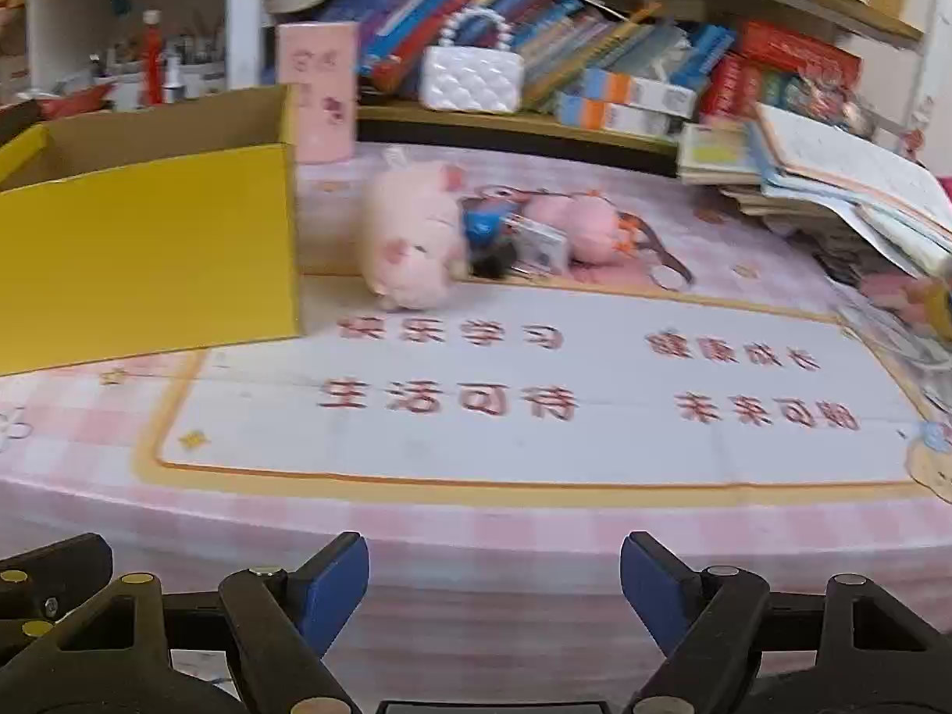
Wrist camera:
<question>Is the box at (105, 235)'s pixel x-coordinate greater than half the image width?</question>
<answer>no</answer>
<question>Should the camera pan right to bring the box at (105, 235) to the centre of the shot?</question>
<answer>no</answer>
